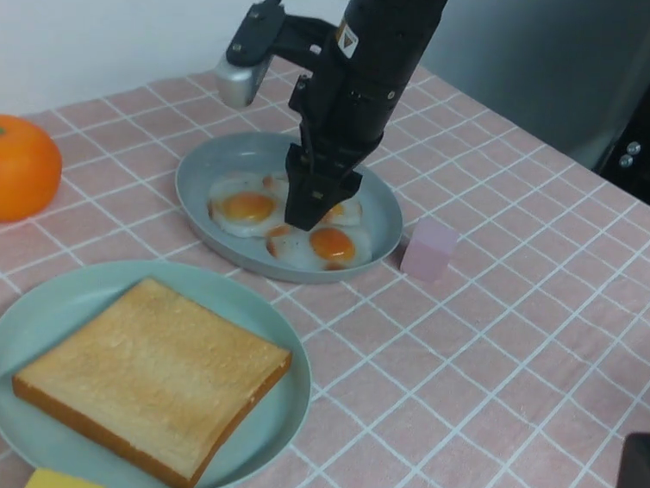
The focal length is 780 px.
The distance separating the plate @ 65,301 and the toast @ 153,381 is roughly 10.5 centimeters.
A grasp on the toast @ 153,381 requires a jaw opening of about 11.5 centimeters.
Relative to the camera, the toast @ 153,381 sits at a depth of 46.8 centimeters.
